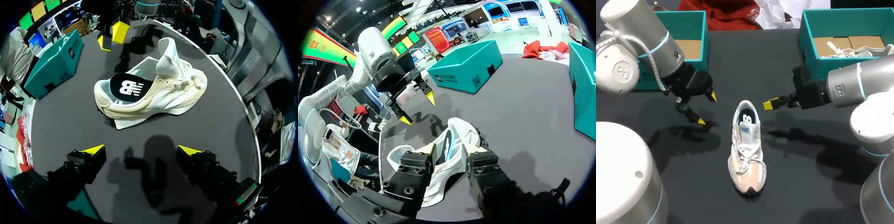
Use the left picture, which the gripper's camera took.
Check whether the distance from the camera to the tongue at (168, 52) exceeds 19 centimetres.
No
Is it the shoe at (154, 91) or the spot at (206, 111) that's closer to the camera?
The shoe at (154, 91)
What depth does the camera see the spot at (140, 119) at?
8.8 inches
